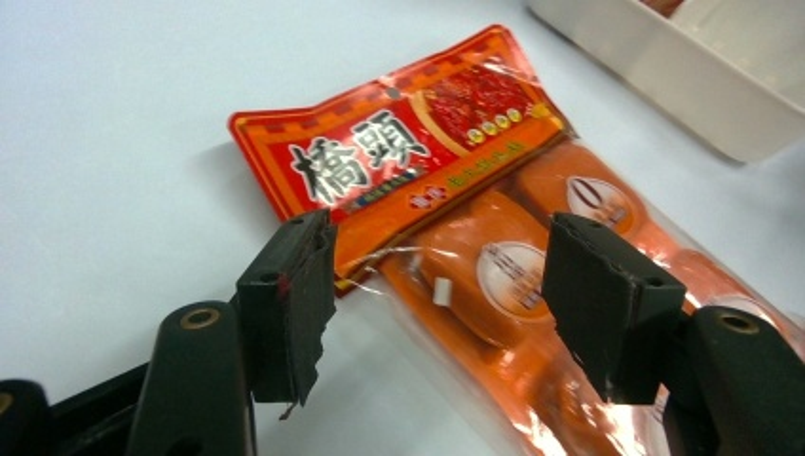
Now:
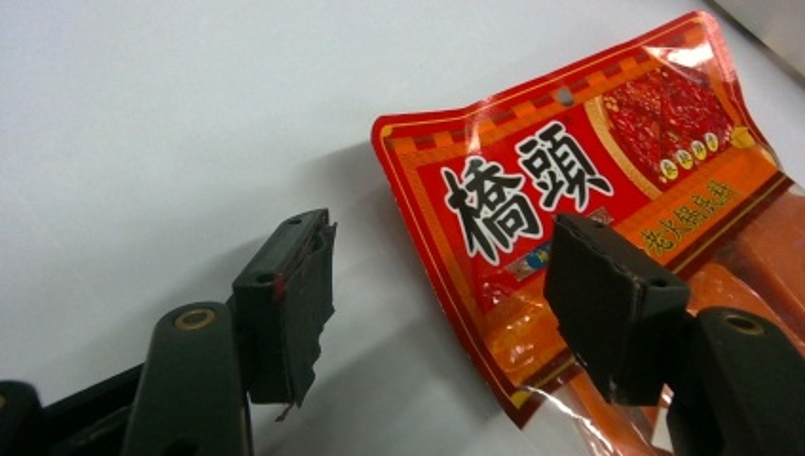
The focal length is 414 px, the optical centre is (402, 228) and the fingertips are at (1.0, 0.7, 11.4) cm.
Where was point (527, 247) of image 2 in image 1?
[357, 193]
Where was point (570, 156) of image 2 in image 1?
[395, 132]
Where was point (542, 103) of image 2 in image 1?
[374, 98]
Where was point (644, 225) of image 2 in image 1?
[451, 173]
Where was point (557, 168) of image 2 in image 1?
[384, 140]
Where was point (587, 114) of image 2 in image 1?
[410, 103]
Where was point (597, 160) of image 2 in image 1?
[416, 133]
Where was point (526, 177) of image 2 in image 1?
[359, 148]
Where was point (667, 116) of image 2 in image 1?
[476, 100]
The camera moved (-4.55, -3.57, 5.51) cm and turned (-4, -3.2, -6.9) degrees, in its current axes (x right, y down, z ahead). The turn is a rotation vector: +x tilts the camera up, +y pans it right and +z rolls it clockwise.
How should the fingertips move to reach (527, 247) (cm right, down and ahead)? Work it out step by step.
In image 1: (357, 193)
Lens distortion: small
With the camera's turn undone = (357, 193) rotated by (4, 3.2, 6.9) degrees = (386, 160)
Parallax in x = 386 − 527 = -141 px
Pixels from centre = 386 − 402 = -16 px
Depth = (focal length × move right − pixels from centre × move ahead) / parallax = (414 × (-4.55) − (-16) × 5.51) / (-141) = (-1883.7 − (-88.16)) / (-141) = -1795.54 / (-141) = 12.7 cm
Right of the camera = (x − centre x) × depth / focal length = (527 − 402) × 12.7 / 414 = 3.8 cm
Down from the camera = (y − centre y) × depth / focal length = (247 − 228) × 12.7 / 414 = 0.6 cm
From the fingertips = (right, down, depth) − fingertips = (3.8, 0.6, 12.7) − (1.0, 0.7, 11.4) = (2.8, -0.1, 1.3) cm
Between the fingers? maybe
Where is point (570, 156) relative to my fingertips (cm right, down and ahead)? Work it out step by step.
In image 1: (395, 132)
Lens distortion: small
With the camera's turn undone = (395, 132) rotated by (4, 3.2, 6.9) degrees = (432, 102)
Parallax in x = 432 − 570 = -138 px
Pixels from centre = 432 − 402 = 30 px
Depth = (focal length × move right − pixels from centre × move ahead) / parallax = (414 × (-4.55) − 30 × 5.51) / (-138) = (-1883.7 − 165.3) / (-138) = -2049 / (-138) = 14.8 cm
Right of the camera = (x − centre x) × depth / focal length = (570 − 402) × 14.8 / 414 = 6.0 cm
Down from the camera = (y − centre y) × depth / focal length = (156 − 228) × 14.8 / 414 = -2.6 cm
From the fingertips = (right, down, depth) − fingertips = (6.0, -2.6, 14.8) − (1.0, 0.7, 11.4) = (5.0, -3.3, 3.4) cm
Between the fingers? no
